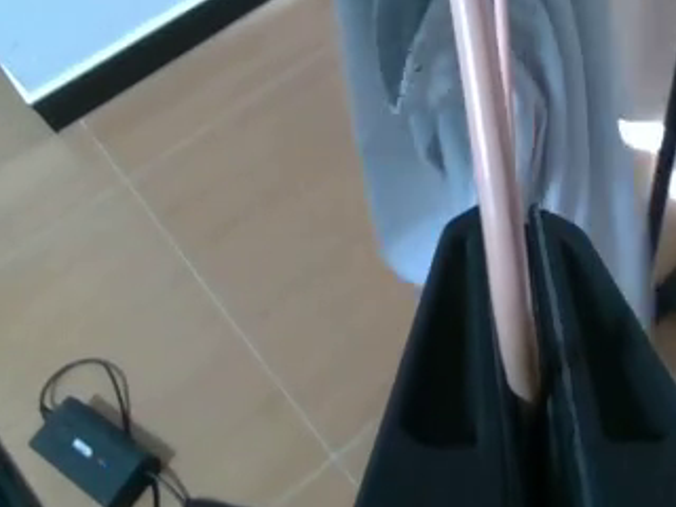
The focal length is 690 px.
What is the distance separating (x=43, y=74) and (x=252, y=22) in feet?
1.600

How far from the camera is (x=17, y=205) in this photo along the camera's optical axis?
1.612 meters

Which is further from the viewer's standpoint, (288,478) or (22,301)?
(22,301)

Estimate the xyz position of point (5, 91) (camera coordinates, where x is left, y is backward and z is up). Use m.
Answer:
(0.793, -1.827, 0.393)

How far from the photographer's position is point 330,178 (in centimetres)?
136.4

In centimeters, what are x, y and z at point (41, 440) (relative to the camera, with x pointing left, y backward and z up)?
(48.0, -122.6, -31.0)

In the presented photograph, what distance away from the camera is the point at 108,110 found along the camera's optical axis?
1670mm

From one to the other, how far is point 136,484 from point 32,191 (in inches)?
30.12

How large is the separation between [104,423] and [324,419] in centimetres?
36.9

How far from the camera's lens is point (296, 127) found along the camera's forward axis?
1.456 metres

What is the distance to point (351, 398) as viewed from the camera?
1134 mm

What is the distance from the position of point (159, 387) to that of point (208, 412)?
4.46 inches

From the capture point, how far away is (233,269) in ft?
4.397

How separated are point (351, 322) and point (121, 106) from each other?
2.697ft

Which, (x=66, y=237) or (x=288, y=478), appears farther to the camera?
(x=66, y=237)

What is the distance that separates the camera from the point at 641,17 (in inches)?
37.23

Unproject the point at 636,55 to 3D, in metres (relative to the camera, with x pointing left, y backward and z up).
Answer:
(-0.463, -1.004, 0.309)

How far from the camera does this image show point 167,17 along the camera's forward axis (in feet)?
5.485

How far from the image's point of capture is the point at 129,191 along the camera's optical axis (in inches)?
60.07

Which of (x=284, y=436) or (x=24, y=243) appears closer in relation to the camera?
(x=284, y=436)

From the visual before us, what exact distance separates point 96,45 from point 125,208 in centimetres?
46.8
